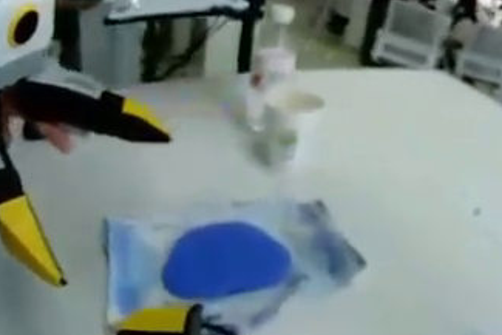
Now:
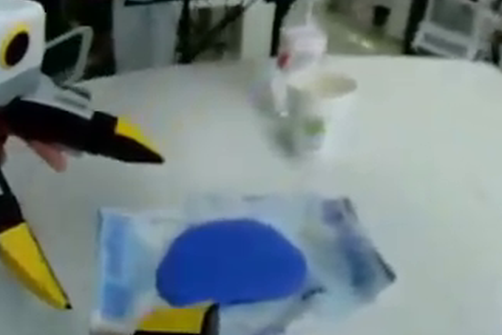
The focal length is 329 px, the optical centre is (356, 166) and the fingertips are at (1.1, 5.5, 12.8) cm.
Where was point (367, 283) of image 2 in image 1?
[342, 270]
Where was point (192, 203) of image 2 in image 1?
[187, 209]
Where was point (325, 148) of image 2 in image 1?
[298, 158]
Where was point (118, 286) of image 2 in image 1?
[128, 285]
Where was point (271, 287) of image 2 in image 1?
[261, 278]
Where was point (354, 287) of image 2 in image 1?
[331, 274]
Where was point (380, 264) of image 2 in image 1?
[353, 254]
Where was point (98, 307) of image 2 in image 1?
[112, 304]
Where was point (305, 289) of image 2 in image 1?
[290, 277]
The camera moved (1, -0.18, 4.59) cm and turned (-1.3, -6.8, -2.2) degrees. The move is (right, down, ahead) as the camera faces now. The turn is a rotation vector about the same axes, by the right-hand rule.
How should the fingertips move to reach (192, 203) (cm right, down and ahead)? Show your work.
Same point in image 1: (187, 209)
Lens distortion: too large to triangulate
Estimated depth ≈ 25.6 cm
Right of the camera ≈ -14.1 cm
Down from the camera ≈ 3.2 cm
Offset = (right, down, depth) - fingertips = (-14.1, 3.2, 25.6) - (1.1, 5.5, 12.8) = (-15.2, -2.3, 12.8) cm
Between the fingers? no
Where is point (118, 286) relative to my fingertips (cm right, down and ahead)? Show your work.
Same point in image 1: (128, 285)
Lens distortion: too large to triangulate
Estimated depth ≈ 16.8 cm
Right of the camera ≈ -16.1 cm
Down from the camera ≈ 8.2 cm
Offset = (right, down, depth) - fingertips = (-16.1, 8.2, 16.8) - (1.1, 5.5, 12.8) = (-17.2, 2.7, 4.0) cm
Between the fingers? no
